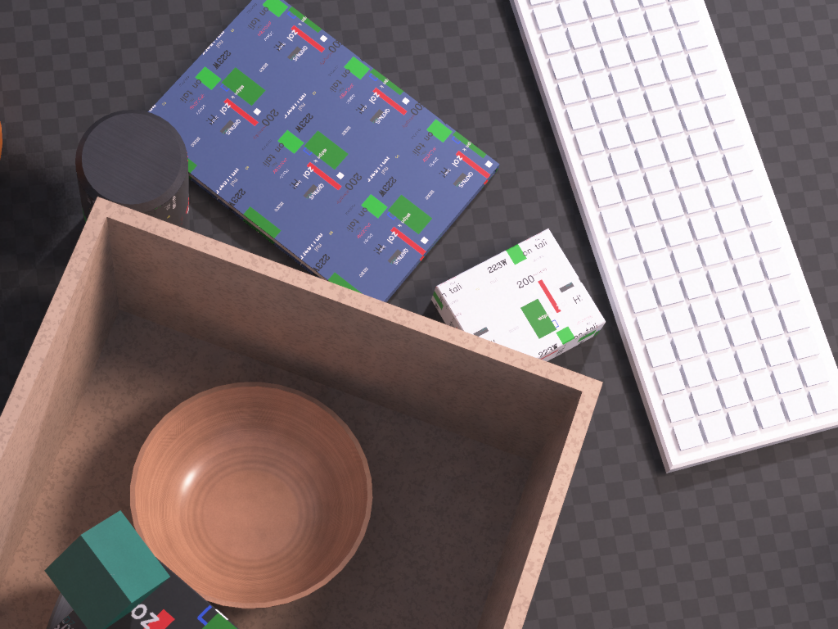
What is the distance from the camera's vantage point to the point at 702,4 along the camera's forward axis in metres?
1.31

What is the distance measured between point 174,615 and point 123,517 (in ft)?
0.21

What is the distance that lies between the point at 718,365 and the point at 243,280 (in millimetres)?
336

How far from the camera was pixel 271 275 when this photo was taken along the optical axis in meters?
1.05

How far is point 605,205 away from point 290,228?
0.686 feet

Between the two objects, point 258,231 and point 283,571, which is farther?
point 258,231

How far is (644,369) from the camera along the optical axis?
122.6cm

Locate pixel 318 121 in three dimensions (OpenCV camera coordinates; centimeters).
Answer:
(-6.6, -12.8, 125.8)

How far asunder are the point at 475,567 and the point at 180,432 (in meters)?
0.20

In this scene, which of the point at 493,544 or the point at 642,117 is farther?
the point at 642,117

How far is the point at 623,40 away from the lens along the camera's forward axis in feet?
4.26

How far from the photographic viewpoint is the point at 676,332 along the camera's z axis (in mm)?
1235

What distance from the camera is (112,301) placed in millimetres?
1176

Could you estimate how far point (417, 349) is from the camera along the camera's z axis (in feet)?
3.55

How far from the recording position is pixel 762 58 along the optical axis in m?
1.32

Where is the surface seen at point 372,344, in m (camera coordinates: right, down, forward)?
(-0.027, 0.017, 1.102)
